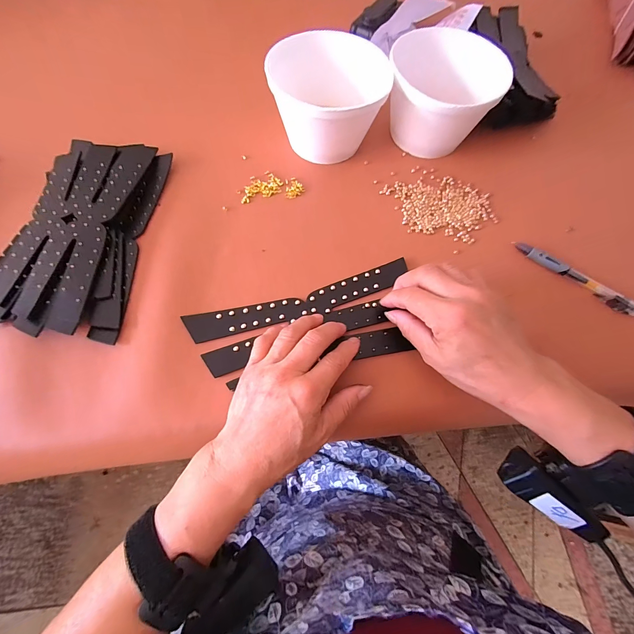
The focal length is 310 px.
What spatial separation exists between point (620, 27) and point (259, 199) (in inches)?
24.15

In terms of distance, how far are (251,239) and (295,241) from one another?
4.6cm

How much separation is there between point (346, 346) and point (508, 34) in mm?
482

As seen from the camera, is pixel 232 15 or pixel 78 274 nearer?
pixel 78 274

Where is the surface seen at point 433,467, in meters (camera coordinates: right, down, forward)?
(0.355, 0.459, 0.948)

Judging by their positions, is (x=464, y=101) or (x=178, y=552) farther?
(x=464, y=101)

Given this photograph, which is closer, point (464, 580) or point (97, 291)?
point (464, 580)

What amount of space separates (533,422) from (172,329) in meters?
0.29

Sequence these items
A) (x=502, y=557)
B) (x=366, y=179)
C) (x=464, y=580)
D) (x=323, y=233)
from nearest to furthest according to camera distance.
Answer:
1. (x=464, y=580)
2. (x=323, y=233)
3. (x=366, y=179)
4. (x=502, y=557)

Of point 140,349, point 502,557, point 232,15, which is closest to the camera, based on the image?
point 140,349

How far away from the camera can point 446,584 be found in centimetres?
20.2

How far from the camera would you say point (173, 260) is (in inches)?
12.11

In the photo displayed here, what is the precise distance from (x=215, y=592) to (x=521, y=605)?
0.627 ft

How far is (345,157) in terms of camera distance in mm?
371

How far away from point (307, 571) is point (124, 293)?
0.29 meters

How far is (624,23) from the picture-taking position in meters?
0.46

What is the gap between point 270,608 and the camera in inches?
8.37

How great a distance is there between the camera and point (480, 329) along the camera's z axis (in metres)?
0.22

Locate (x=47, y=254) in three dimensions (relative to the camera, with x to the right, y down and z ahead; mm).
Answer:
(-248, -57, 285)

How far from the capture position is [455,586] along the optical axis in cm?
20.1

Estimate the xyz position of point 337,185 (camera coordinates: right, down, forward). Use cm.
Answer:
(2.4, -15.2, 35.8)

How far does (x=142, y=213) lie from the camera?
32.8cm

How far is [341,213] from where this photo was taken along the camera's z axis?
0.34m
